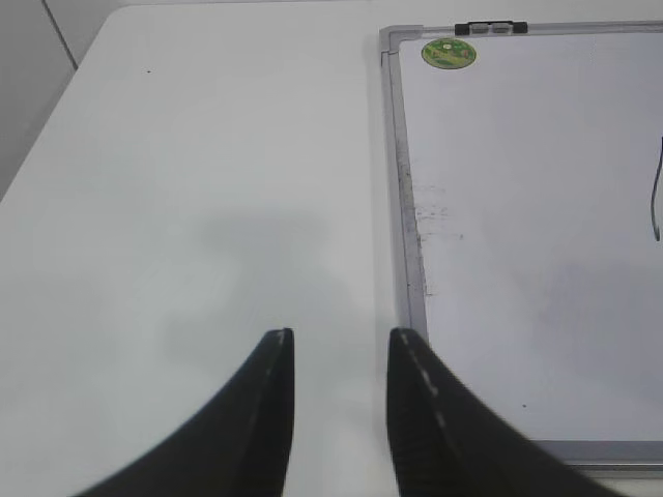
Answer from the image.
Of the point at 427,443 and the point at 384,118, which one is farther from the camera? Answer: the point at 384,118
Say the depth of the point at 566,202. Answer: 16.2 inches
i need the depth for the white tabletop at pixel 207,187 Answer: 17.4 inches
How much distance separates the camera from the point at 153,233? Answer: 16.1 inches
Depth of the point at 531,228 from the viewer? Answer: 15.6 inches
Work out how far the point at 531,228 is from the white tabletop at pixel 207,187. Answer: 10.6 inches
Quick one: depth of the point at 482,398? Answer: 12.4 inches
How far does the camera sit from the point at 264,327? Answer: 13.9 inches
